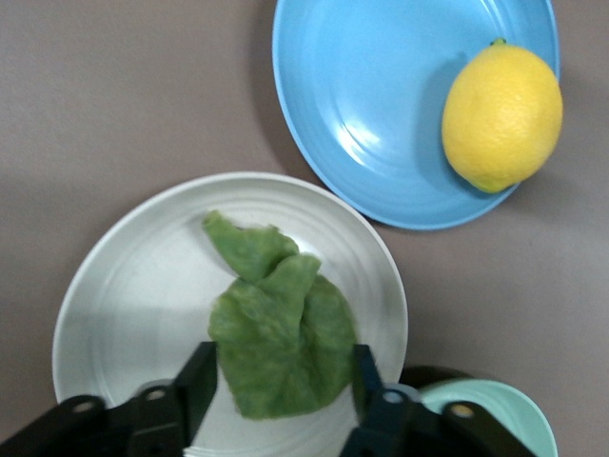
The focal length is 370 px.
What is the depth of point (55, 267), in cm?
19.9
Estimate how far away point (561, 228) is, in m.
0.29
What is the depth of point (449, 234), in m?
0.27
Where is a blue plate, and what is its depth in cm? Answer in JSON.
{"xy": [366, 69], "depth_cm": 22.8}
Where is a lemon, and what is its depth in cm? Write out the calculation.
Pixel: (501, 118)
Endpoints: (454, 82), (550, 154)
Apparent size = sqrt((550 - 454)^2 + (154 - 82)^2) = 120 px
True size ≈ 7.0 cm
Depth = focal length * true size / apparent size = 370 * 7.0 / 120 = 21.6 cm
